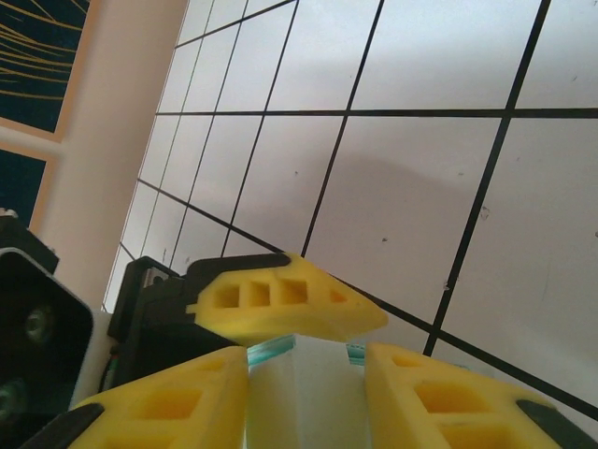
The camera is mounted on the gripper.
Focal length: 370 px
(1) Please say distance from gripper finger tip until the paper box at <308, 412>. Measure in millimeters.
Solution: 16 millimeters.
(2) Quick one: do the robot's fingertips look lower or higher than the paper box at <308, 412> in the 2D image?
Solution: Higher.
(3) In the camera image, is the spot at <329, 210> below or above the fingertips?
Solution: Above.
